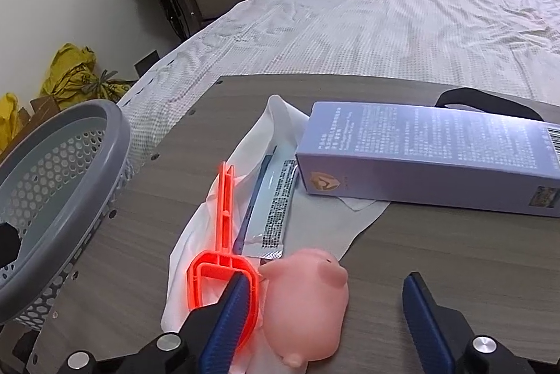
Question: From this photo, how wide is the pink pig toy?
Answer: ~33 millimetres.

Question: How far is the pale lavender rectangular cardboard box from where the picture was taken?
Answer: ~147 millimetres.

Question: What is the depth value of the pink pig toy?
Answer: ~116 millimetres.

